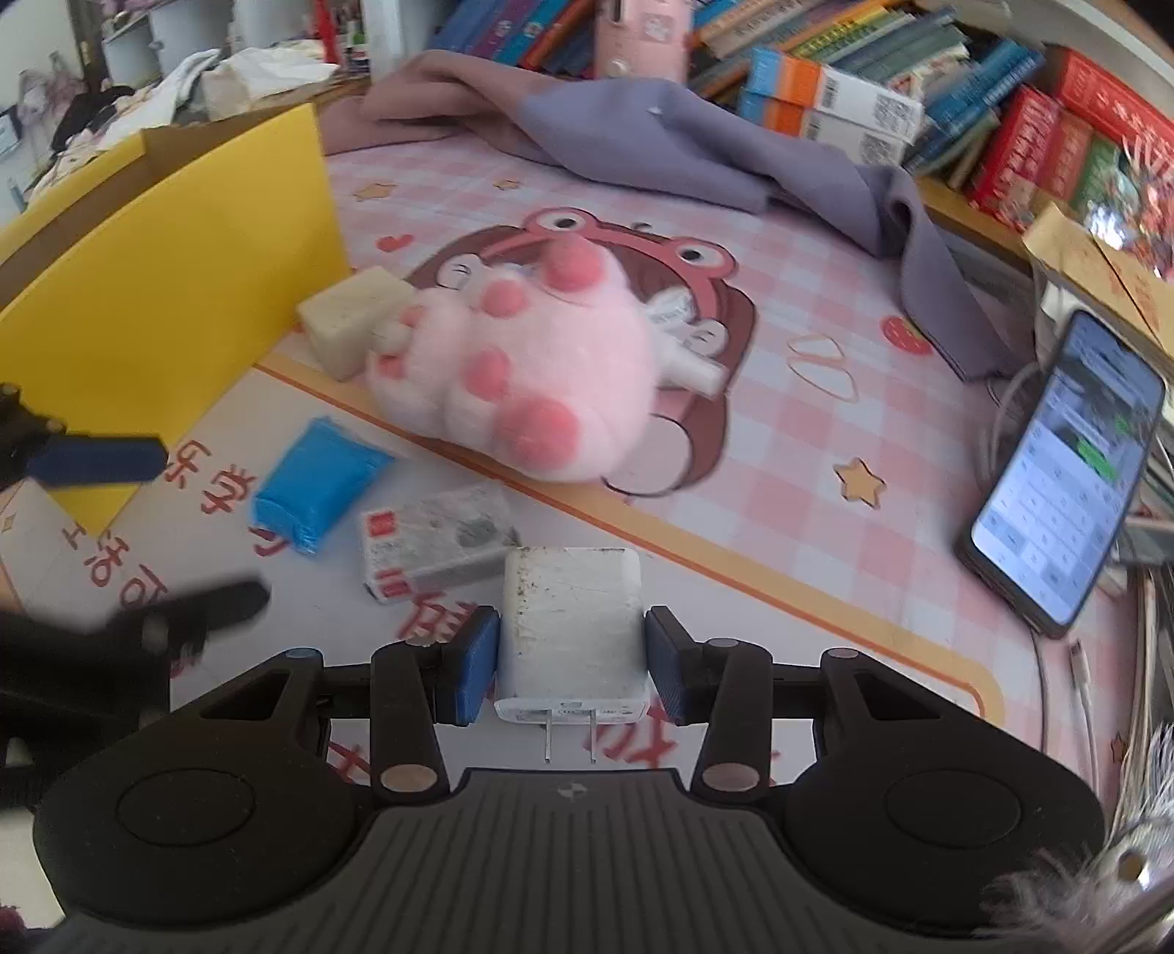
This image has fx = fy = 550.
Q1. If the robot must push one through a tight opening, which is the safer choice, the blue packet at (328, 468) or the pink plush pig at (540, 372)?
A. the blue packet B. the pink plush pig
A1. A

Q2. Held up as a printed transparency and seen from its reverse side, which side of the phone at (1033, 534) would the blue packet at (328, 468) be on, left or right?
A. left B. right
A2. B

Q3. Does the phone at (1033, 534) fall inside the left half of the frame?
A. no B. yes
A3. A

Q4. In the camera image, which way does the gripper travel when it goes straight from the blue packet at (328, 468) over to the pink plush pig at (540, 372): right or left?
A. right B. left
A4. A

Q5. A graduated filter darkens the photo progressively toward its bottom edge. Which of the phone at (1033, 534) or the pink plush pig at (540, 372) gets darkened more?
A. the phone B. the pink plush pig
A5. A

